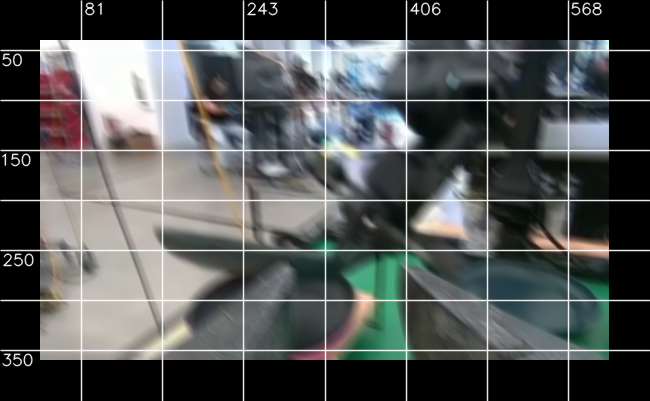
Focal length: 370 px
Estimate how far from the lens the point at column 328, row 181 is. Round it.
approx. 39 cm
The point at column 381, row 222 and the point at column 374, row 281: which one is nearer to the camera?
the point at column 381, row 222
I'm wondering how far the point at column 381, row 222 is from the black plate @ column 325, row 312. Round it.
approx. 15 cm
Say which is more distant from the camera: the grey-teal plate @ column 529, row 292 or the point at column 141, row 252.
the point at column 141, row 252
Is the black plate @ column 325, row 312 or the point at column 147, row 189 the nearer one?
the black plate @ column 325, row 312
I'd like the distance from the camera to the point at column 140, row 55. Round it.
approx. 584 cm
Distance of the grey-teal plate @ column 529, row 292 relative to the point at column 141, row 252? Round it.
approx. 282 cm
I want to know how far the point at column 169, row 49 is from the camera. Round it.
approx. 601 cm
